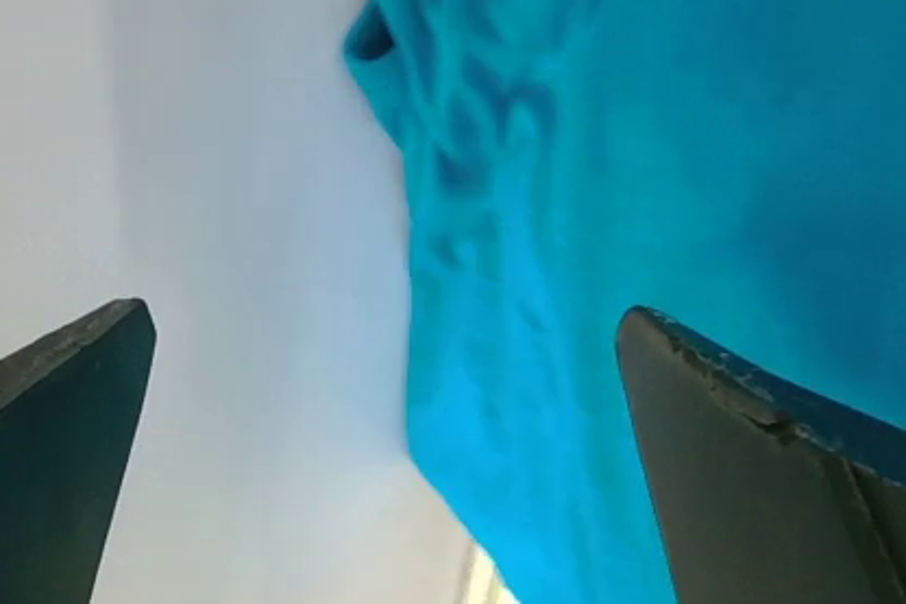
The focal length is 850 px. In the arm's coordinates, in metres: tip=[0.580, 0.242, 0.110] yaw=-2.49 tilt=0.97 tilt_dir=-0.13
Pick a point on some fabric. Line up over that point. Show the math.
Fabric: pixel (743, 16)
Going straight down, the gripper lands at: (625, 242)
Error right in the image ~ 0.023 m
Error up in the image ~ 0.053 m
Image right, in the arm's axes = (cos(yaw), sin(yaw)) = (cos(-2.49), sin(-2.49)) = (-0.795, -0.606)
Image up, in the arm's axes = (-sin(yaw), cos(yaw)) = (0.606, -0.795)
Move = error right * image right + error up * image up = 0.023 * (-0.795, -0.606) + 0.053 * (0.606, -0.795) = (0.014, -0.056) m
Goal = tip + move = (0.580, 0.242) + (0.014, -0.056) = (0.594, 0.186) m
Length of the move = sqrt(0.014**2 + (-0.056)**2) = 0.058 m
Lined up before the move (within 0.02 m)? 0.058 >= 0.02, so no
